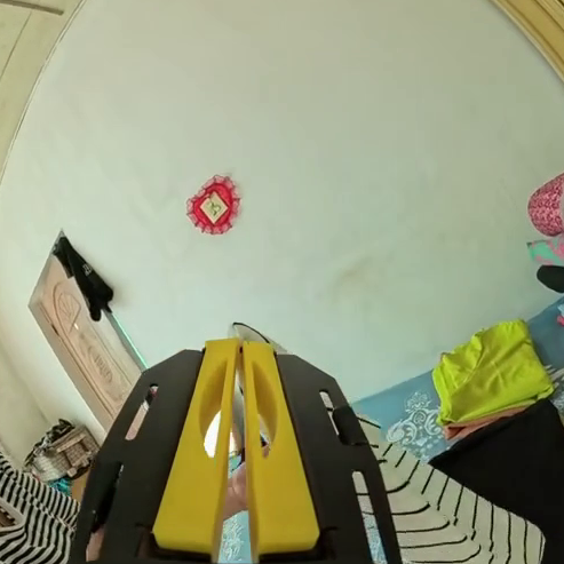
<question>From this vantage point, how far off is the surface at (31,151) in m?</question>
<answer>2.28 m</answer>
<question>How far away does the surface at (368,382) sit from the point where this was shot in m?</question>
<answer>1.64 m</answer>
<question>For this photo, is the surface at (36,214) or the surface at (171,215) closer to the camera?</question>
<answer>The surface at (171,215)</answer>
